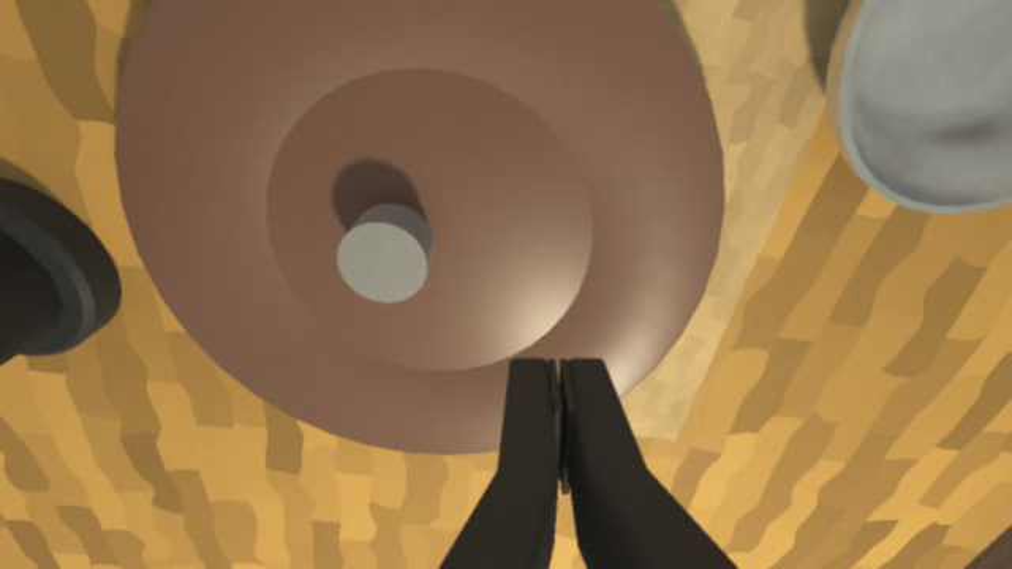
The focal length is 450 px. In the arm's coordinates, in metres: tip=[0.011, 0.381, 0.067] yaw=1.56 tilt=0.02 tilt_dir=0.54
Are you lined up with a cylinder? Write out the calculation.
Cylinder: at (386, 253)
Going straight down, the gripper lands at: (529, 213)
Offset right in the image ≈ -0.062 m
Offset up in the image ≈ -0.009 m
Image right, in the arm's axes = (cos(yaw), sin(yaw)) = (cos(1.56), sin(1.56)) = (0.011, 1.000)
Image up, in the arm's axes = (-sin(yaw), cos(yaw)) = (-1.000, 0.011)
Move = offset right × image right + offset up × image up = -0.062 × (0.011, 1.000) + (-0.009) × (-1.000, 0.011) = (0.008, -0.062) m
Target = tip + move = (0.011, 0.381) + (0.008, -0.062) = (0.019, 0.319) m
Length of the move = √(0.008² + (-0.062)²) = 0.063 m
Lined up (within 0.02 m)? 0.063 ≥ 0.02, so no
